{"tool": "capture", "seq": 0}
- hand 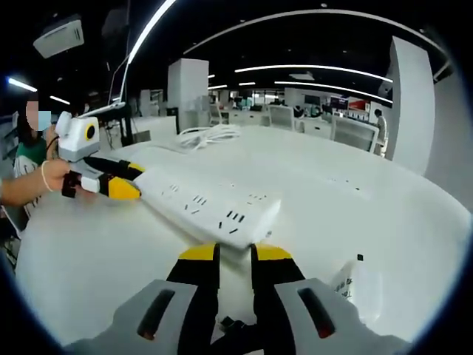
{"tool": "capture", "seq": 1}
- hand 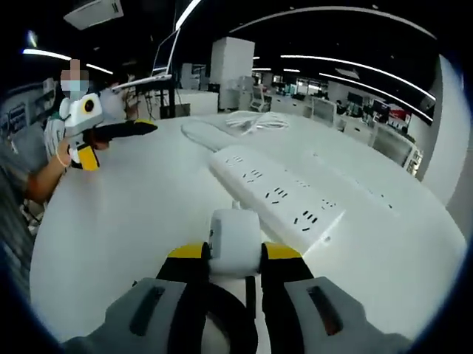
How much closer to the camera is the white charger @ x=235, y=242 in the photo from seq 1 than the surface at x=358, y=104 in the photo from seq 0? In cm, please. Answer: 326.0
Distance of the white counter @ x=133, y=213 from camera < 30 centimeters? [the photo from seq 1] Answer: Yes.
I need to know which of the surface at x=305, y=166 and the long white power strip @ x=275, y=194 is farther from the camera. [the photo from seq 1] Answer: surface at x=305, y=166
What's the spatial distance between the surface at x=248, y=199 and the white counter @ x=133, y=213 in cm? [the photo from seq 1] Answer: 15.1
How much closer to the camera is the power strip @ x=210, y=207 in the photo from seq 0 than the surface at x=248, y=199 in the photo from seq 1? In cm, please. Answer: 3.4
